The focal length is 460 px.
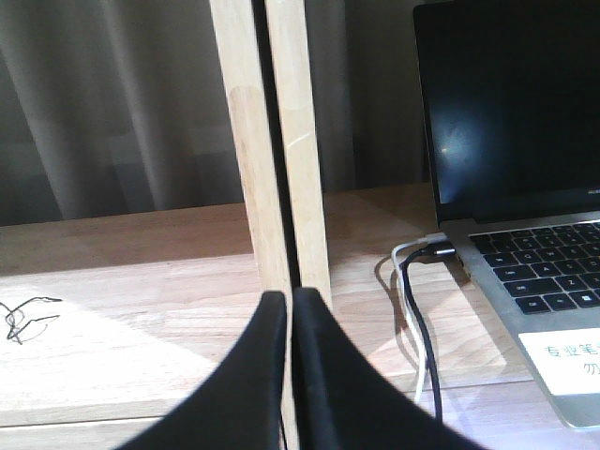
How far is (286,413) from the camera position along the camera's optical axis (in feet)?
0.877

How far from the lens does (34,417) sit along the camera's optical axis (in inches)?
12.51

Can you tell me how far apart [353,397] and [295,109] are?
0.157 meters

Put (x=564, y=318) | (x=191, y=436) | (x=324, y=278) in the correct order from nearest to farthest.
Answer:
(x=191, y=436) → (x=324, y=278) → (x=564, y=318)

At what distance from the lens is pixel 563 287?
1.153 feet

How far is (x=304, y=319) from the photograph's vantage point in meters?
0.099

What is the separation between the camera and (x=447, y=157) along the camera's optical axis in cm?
46.3

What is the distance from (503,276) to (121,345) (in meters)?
0.305

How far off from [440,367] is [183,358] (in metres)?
0.180

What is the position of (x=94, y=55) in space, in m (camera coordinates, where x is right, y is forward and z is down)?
(-0.243, 0.585, -0.188)

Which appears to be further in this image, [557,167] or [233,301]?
[557,167]

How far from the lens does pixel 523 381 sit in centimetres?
30.9

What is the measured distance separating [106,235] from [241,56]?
0.404m

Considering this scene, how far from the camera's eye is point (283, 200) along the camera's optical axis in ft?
0.842

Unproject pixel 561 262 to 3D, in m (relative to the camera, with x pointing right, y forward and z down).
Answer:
(0.222, 0.384, 0.047)

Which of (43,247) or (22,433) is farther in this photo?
(43,247)

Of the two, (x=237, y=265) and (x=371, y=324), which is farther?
(x=237, y=265)

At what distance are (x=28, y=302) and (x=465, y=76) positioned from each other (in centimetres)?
46.6

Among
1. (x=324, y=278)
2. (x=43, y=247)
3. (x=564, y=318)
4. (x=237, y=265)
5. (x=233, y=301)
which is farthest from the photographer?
(x=43, y=247)

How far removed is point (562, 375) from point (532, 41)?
313 mm

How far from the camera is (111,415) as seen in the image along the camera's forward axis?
12.46 inches

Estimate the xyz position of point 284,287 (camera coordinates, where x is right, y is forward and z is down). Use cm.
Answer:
(-0.3, 27.0, 4.8)

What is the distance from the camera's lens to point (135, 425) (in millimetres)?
319
